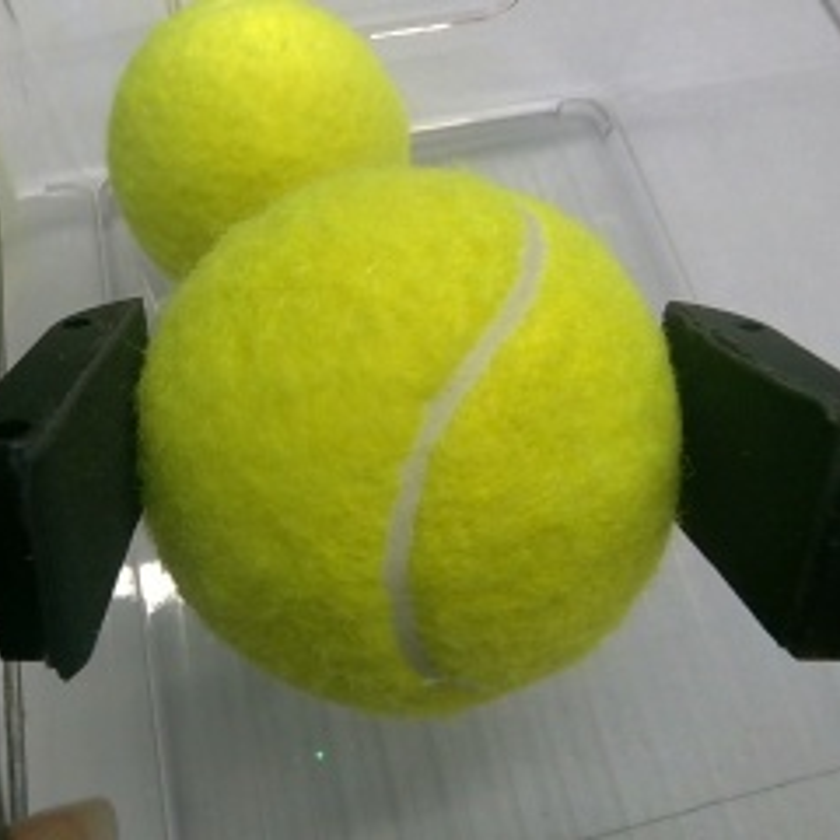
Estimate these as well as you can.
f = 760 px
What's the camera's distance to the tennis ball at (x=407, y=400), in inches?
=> Its depth is about 3.1 in.
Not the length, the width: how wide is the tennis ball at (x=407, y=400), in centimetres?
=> 6.5 cm or so.
